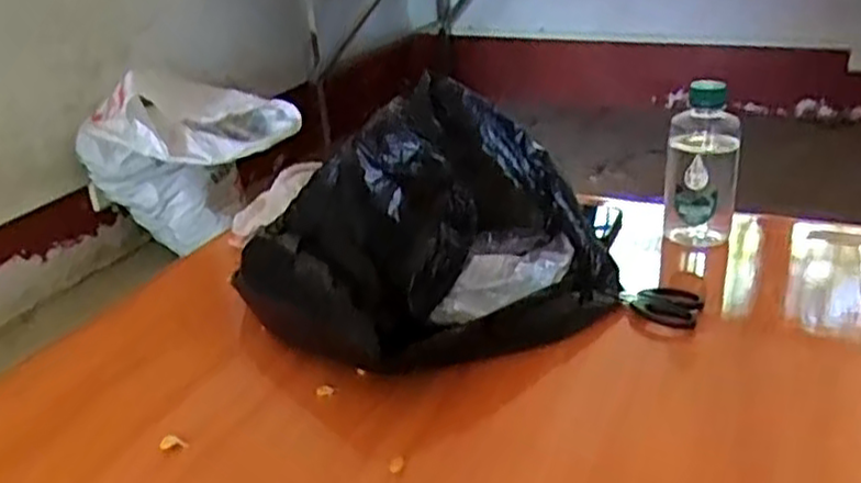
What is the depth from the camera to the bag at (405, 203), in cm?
64.7
